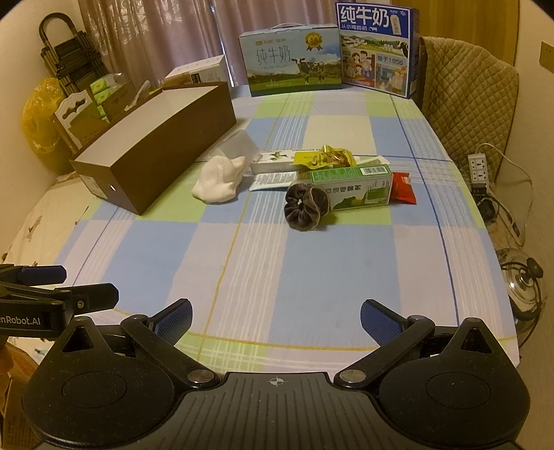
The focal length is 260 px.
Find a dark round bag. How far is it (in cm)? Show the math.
Location: (306, 206)
Edges: (285, 202), (324, 213)
Size in pixels = sqrt((324 - 285)**2 + (213 - 202)**2) = 41 px
True size ~ 5.6 cm
Depth = focal length * true size / size in pixels = 260 * 5.6 / 41 = 35.5 cm
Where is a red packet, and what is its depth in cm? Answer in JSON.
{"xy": [403, 189], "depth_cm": 36.1}
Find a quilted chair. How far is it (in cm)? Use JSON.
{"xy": [464, 97], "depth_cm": 58.0}
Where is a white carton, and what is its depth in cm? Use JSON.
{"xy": [274, 163], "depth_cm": 43.3}
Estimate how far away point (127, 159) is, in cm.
37.2
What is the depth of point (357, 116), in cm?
54.2
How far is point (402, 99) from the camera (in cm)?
58.3
